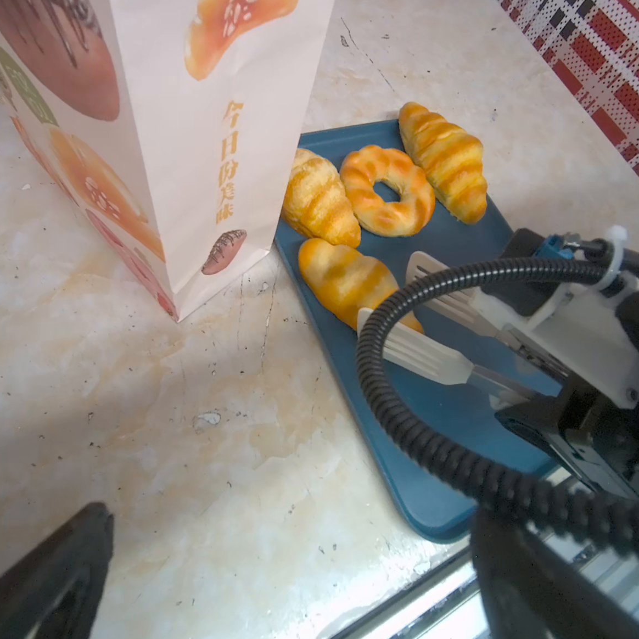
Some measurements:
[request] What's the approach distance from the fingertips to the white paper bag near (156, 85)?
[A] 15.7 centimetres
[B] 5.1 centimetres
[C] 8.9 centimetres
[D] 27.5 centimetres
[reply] [C] 8.9 centimetres
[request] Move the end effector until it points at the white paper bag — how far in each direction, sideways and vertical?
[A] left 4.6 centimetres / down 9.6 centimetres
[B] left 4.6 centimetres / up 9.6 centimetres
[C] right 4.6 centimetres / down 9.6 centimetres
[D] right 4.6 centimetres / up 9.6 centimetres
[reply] [B] left 4.6 centimetres / up 9.6 centimetres
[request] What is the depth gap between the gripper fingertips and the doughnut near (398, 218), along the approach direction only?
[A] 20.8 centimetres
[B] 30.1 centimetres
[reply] [B] 30.1 centimetres
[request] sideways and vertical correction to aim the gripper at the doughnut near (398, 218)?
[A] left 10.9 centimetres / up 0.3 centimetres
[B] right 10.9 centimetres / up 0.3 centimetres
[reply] [B] right 10.9 centimetres / up 0.3 centimetres
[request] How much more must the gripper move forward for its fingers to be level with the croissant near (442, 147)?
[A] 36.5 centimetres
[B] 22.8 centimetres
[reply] [A] 36.5 centimetres
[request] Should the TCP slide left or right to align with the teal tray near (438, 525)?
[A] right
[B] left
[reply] [A] right
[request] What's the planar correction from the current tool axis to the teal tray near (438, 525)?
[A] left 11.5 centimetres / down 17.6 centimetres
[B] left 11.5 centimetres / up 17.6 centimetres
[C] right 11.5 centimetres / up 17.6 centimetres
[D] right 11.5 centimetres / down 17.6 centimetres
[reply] [D] right 11.5 centimetres / down 17.6 centimetres
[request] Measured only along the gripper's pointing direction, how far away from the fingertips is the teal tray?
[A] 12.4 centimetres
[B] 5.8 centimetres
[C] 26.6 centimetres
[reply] [A] 12.4 centimetres
